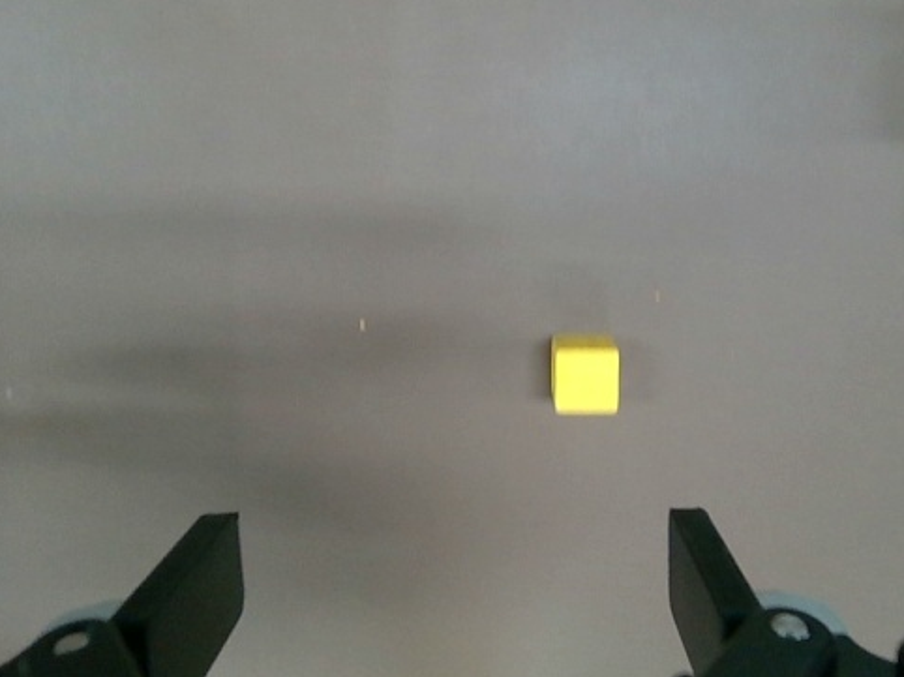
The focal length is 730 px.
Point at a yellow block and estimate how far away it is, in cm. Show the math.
Pixel: (584, 359)
Edges: (552, 375), (617, 375)
Size in the image = 617 - 552 = 65 px
Real size ≈ 5.1 cm
Depth = focal length × real size / size in the image = 730 × 5.1 / 65 = 57.3 cm
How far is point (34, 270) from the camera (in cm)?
60.9
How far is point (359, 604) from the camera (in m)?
0.652
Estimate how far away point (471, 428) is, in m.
0.625
